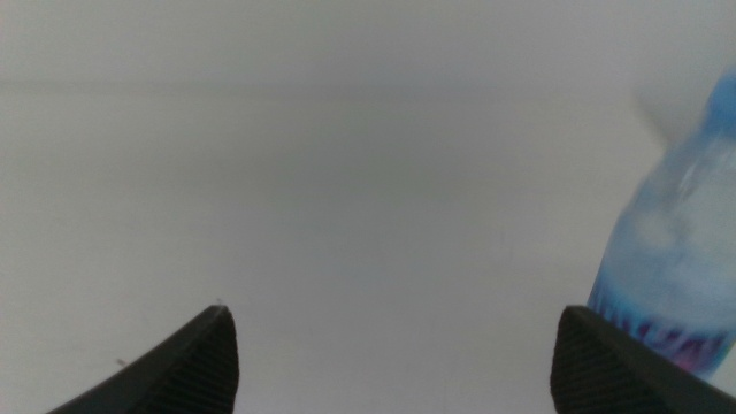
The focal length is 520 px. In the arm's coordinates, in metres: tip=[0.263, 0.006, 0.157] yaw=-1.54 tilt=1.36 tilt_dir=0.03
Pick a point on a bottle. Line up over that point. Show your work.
Bottle: at (662, 293)
Where the gripper would land: below the image
Error right in the image ≈ 0.119 m
Error up in the image ≈ 0.085 m
Image right, in the arm's axes = (cos(yaw), sin(yaw)) = (cos(-1.54), sin(-1.54)) = (0.031, -1.000)
Image up, in the arm's axes = (-sin(yaw), cos(yaw)) = (1.000, 0.031)
Move = error right * image right + error up * image up = 0.119 * (0.031, -1.000) + 0.085 * (1.000, 0.031) = (0.089, -0.116) m
Goal = tip + move = (0.263, 0.006) + (0.089, -0.116) = (0.352, -0.110) m
Distance to move = sqrt(0.089^2 + (-0.116)^2) = 0.146 m
Lined up already (within 0.02 m)? 0.146 >= 0.02, so no
